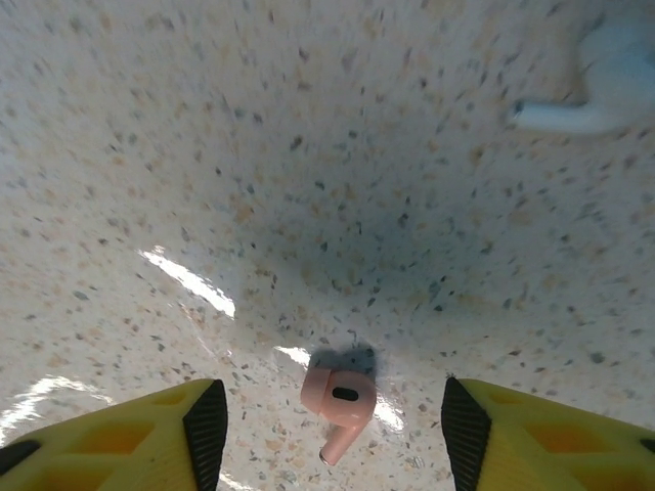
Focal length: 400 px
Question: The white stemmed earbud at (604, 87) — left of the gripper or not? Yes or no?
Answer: no

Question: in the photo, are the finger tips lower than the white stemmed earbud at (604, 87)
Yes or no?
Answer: yes

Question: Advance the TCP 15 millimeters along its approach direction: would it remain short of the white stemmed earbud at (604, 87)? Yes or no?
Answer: yes

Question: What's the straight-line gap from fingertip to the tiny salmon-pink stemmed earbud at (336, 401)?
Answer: 0.018 meters

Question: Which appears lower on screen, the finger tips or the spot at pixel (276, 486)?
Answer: the spot at pixel (276, 486)

